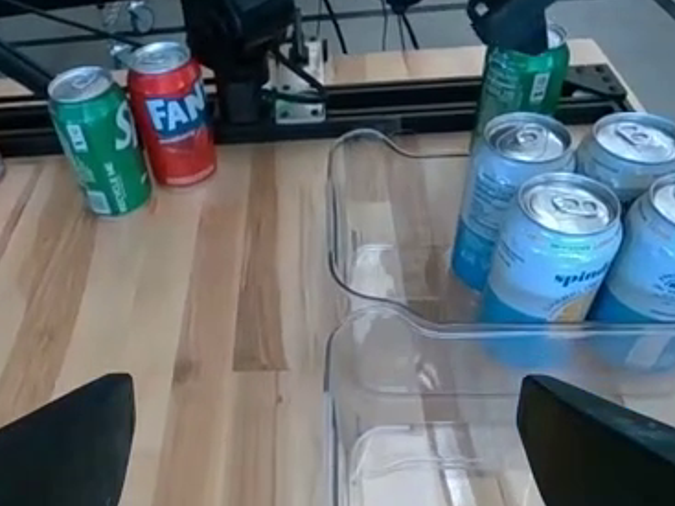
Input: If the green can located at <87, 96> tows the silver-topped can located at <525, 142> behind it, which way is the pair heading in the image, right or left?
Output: Left
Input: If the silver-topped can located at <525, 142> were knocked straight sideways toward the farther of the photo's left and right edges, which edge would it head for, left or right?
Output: Left
